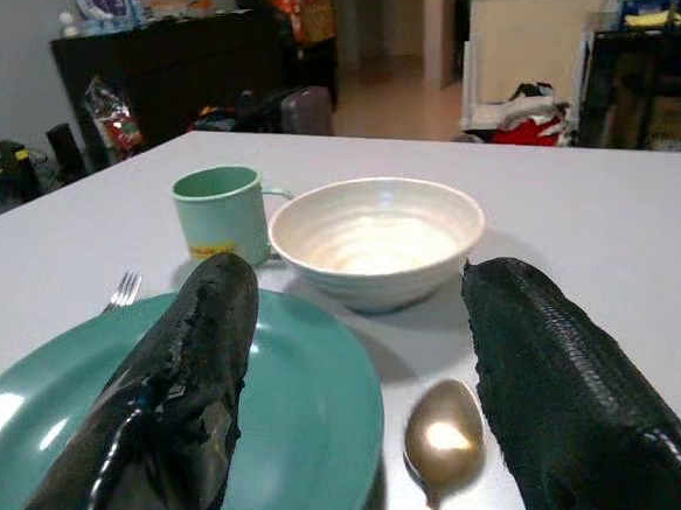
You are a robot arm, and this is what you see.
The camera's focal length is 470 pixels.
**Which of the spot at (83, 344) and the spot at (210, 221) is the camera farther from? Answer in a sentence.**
When the spot at (83, 344) and the spot at (210, 221) are compared by camera distance, the farther is the spot at (210, 221).

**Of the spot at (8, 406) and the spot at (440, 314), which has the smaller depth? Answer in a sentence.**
The nearer to the camera, of the spot at (8, 406) and the spot at (440, 314), is the spot at (8, 406).

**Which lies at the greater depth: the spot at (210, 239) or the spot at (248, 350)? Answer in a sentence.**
Of the spot at (210, 239) and the spot at (248, 350), the camera is farther from the spot at (210, 239).

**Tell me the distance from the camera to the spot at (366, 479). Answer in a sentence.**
The scene depth at the spot at (366, 479) is 19.7 cm.

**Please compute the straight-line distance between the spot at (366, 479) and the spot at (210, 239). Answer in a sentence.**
The distance from the spot at (366, 479) to the spot at (210, 239) is 23.4 cm.

